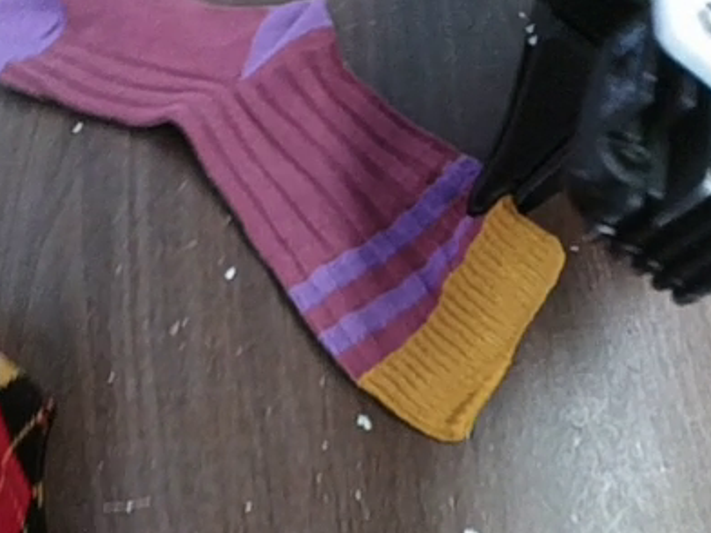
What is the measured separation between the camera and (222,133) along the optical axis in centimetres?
23.7

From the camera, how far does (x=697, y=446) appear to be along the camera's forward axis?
0.181 metres

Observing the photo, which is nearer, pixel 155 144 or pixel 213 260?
pixel 213 260

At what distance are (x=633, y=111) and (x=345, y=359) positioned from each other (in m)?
0.137

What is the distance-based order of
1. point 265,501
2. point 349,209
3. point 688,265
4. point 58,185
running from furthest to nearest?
point 58,185 → point 349,209 → point 265,501 → point 688,265

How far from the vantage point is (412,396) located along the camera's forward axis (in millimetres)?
193

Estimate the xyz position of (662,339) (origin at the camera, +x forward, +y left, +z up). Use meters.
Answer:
(0.197, -0.109, -0.025)

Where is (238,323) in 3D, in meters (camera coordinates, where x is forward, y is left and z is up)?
(0.212, 0.041, -0.019)

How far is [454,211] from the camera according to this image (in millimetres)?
211

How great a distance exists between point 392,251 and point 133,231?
4.03 inches

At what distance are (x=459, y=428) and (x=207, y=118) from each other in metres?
0.155

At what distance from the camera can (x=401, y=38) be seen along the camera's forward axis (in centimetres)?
25.8

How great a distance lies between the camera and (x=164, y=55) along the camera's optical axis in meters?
0.257

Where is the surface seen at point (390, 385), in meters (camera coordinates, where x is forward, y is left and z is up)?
(0.195, -0.011, -0.038)

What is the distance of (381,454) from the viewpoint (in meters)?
0.190

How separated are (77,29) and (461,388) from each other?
0.248 m

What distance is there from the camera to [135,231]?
230 mm

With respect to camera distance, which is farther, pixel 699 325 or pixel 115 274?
pixel 115 274

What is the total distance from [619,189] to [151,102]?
0.709ft

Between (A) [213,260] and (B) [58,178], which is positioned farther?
(B) [58,178]

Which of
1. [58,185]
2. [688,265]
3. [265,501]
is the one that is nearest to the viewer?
[688,265]

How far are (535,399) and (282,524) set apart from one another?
0.307ft

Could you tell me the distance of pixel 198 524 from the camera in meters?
0.185
